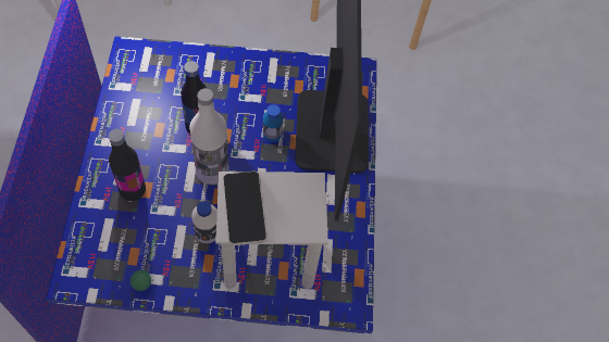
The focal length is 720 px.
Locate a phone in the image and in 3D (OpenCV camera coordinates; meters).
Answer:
[244, 209], at (-0.110, 0.069, 1.308)

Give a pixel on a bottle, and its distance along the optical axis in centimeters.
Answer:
(204, 222), 146.5 centimeters

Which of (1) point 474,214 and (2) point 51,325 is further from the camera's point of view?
(1) point 474,214

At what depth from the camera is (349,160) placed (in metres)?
1.236

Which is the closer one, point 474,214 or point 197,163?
point 197,163

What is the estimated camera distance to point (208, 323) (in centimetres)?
208.1

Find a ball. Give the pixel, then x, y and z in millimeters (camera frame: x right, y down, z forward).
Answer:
(140, 280), at (-333, 223, 1451)

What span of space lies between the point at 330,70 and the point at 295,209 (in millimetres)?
311

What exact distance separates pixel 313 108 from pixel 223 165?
0.950ft

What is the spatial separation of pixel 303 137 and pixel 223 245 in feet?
1.489

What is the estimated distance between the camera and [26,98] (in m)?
2.410

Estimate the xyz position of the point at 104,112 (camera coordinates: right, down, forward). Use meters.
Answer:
(-0.478, -0.140, 1.688)

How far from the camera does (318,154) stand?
65.28 inches

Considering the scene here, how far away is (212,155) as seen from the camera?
4.926ft

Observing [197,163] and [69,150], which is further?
[69,150]

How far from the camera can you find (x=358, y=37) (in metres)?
1.222

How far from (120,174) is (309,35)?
4.326ft

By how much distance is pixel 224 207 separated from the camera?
1316 millimetres

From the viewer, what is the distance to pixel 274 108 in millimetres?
1604

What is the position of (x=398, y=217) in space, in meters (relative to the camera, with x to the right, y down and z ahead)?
(0.296, 0.147, 2.286)
